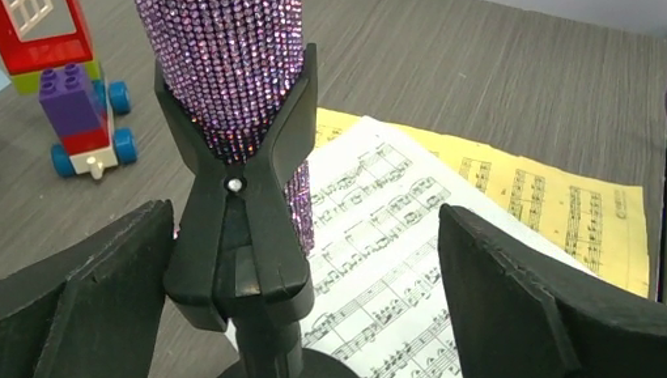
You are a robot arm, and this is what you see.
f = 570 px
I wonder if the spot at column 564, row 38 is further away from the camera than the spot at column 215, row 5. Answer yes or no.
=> Yes
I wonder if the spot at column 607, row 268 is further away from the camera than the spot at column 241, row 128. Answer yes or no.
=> Yes
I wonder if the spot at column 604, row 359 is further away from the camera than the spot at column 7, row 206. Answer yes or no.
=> No
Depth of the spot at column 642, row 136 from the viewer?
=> The camera is separated from the spot at column 642, row 136 by 18.9 inches.
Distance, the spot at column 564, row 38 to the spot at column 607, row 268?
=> The segment joining the spot at column 564, row 38 and the spot at column 607, row 268 has a length of 11.1 inches.
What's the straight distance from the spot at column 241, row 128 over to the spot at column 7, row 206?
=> From the spot at column 241, row 128 to the spot at column 7, row 206 it is 14.1 inches.
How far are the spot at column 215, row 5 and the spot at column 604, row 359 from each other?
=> The spot at column 604, row 359 lies at a distance from the spot at column 215, row 5 of about 3.7 inches.
